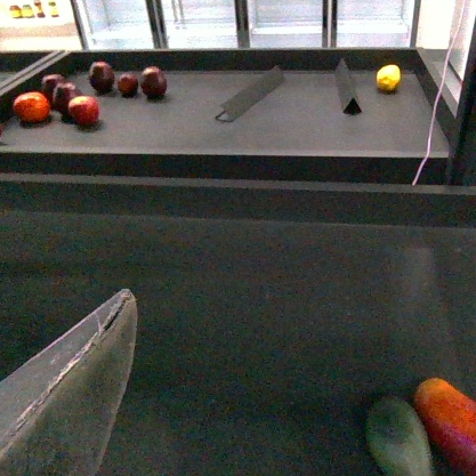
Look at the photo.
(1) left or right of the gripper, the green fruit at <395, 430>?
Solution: right
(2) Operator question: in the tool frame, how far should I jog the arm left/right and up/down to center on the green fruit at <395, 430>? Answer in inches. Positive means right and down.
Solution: (4, 13)
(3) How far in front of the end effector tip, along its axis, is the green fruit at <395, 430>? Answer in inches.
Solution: 8
